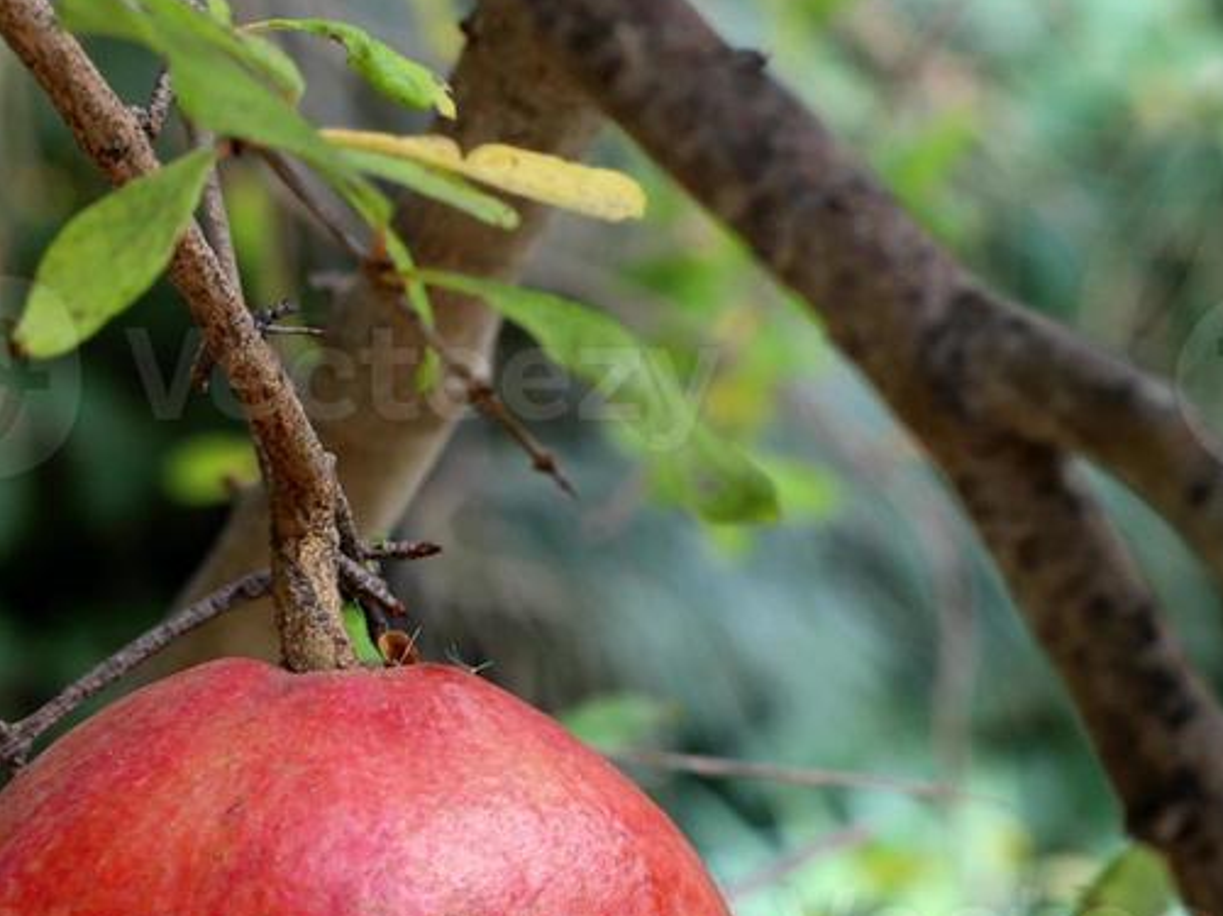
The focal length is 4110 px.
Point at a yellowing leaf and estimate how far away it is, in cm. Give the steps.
Location: (513, 174)
Endpoints: (330, 130), (645, 201)
Apparent size = sqrt((645 - 330)^2 + (201 - 130)^2) = 323 px
True size ≈ 3.5 cm
Depth = focal length * true size / apparent size = 4110 * 3.5 / 323 = 44.5 cm
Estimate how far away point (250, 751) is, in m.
0.422
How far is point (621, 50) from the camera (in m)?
0.502
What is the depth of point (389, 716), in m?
0.424
